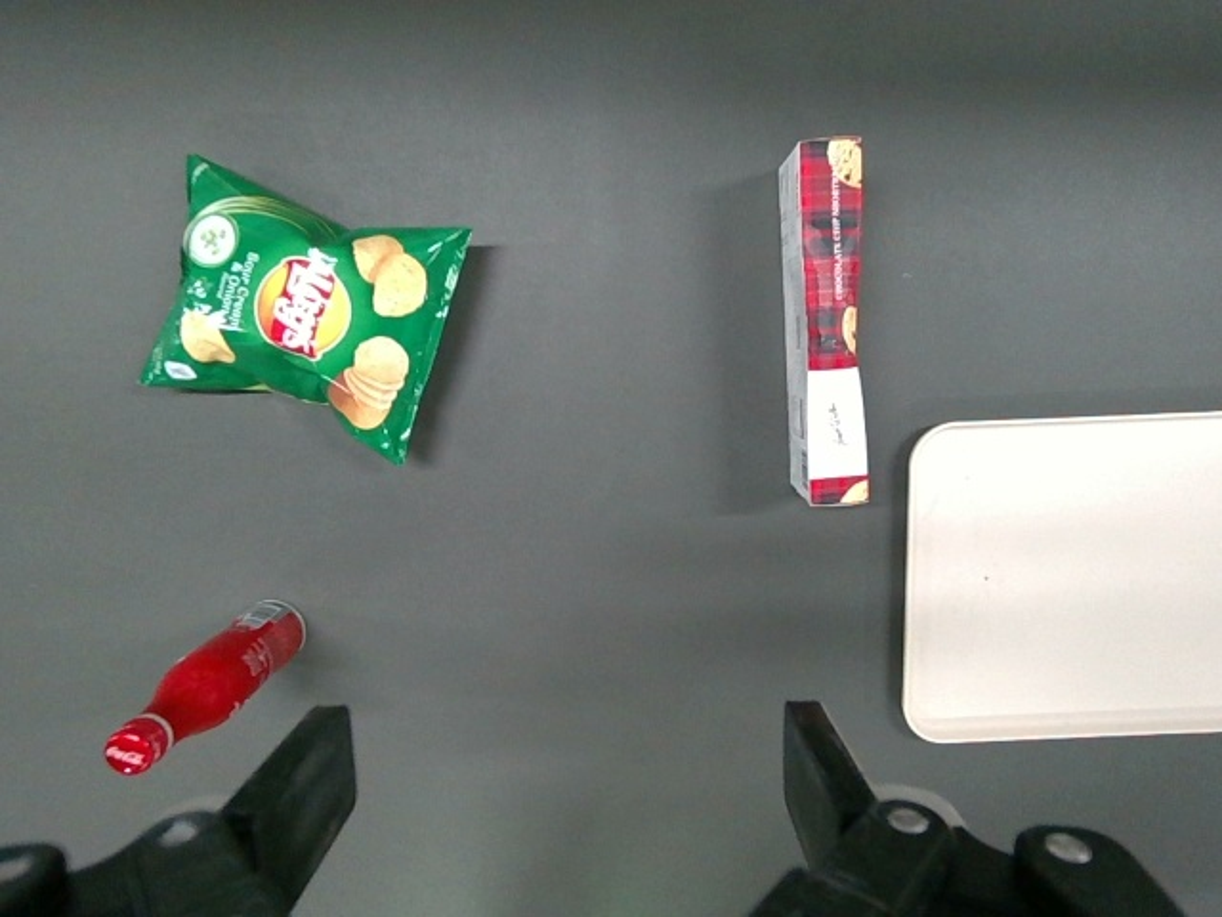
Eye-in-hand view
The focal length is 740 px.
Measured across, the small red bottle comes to 48 millimeters.
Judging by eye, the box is 477 millimeters from the camera.
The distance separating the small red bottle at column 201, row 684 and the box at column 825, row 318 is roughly 459 millimeters.
